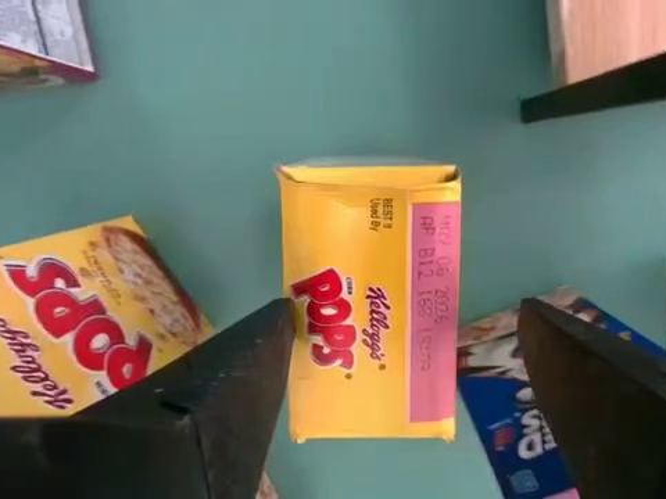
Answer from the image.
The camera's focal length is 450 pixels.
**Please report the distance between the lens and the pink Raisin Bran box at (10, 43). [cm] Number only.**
15.2

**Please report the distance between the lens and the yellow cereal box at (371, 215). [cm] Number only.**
9.8

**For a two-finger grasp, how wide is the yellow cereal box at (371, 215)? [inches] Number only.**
1.4

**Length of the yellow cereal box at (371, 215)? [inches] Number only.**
2.5

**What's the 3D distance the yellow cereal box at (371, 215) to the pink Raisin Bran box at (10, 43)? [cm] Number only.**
14.9

